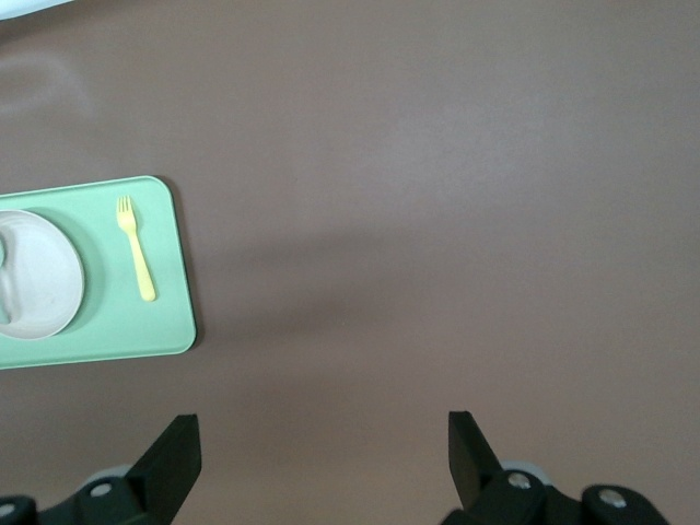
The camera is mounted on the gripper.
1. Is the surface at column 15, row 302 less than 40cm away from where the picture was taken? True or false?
false
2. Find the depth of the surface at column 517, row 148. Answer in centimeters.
The surface at column 517, row 148 sits about 55.4cm away.
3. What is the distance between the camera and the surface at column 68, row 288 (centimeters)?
Estimated at 63.4cm.
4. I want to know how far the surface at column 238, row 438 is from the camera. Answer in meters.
Roughly 0.657m.
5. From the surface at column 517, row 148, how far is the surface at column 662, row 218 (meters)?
The distance is about 0.211m.
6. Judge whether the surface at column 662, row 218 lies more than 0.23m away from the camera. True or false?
true
